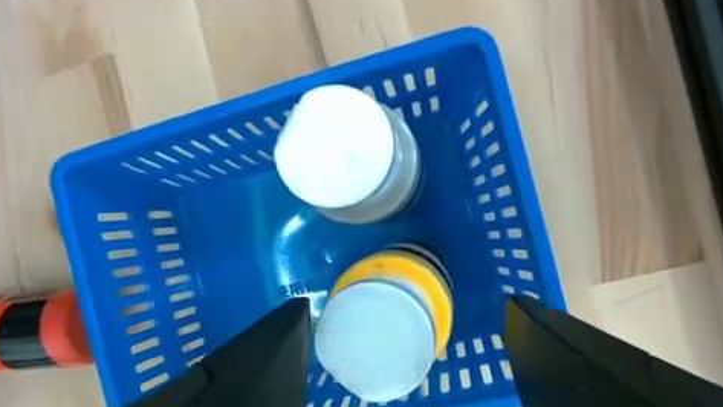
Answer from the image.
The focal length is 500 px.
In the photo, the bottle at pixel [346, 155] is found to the left of the gripper.
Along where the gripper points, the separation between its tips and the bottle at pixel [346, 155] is 1.0 centimetres.
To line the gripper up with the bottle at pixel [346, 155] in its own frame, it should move 1.6 centimetres left and 3.5 centimetres up.
